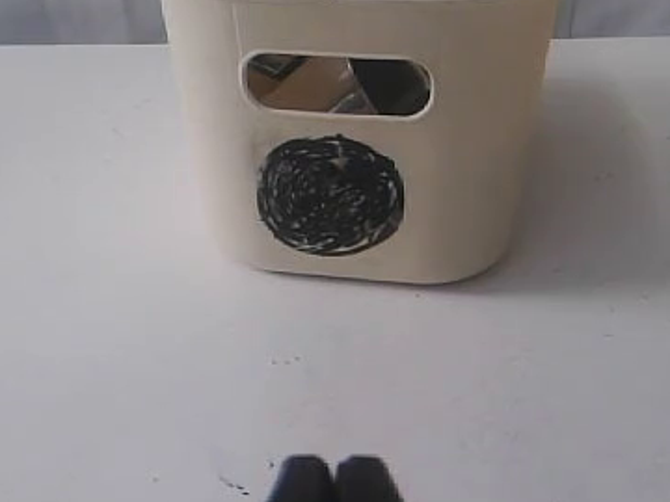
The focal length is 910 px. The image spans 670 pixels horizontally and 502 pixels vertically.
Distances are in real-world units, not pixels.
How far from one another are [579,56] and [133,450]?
18.74 inches

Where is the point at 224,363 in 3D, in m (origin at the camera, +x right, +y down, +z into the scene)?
(-0.048, 0.049, 0.393)

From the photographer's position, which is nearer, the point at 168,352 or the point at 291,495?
the point at 291,495

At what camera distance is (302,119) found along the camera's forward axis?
385mm

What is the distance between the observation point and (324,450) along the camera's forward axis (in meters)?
0.35

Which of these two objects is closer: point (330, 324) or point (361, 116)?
point (361, 116)

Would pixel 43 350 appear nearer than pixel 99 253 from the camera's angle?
Yes

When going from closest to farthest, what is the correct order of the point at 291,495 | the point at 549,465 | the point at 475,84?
the point at 291,495 → the point at 549,465 → the point at 475,84

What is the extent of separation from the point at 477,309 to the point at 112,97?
33.0cm

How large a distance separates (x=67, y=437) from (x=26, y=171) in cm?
23.7

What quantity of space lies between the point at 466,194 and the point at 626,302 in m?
0.10

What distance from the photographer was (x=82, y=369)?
0.39 meters

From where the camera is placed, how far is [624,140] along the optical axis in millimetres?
570

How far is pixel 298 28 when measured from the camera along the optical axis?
0.36 m

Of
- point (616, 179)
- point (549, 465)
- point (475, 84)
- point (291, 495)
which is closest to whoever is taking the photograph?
point (291, 495)

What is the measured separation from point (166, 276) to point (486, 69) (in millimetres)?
187

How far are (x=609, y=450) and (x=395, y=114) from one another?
0.530ft

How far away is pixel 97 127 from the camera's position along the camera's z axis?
0.59m

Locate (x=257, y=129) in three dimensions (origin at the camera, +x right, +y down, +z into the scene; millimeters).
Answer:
(-33, -52, 391)

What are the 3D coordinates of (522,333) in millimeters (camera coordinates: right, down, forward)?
(83, 37, 409)

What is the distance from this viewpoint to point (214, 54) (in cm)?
37.3

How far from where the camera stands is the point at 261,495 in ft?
1.08

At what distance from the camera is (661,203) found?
50.5 centimetres
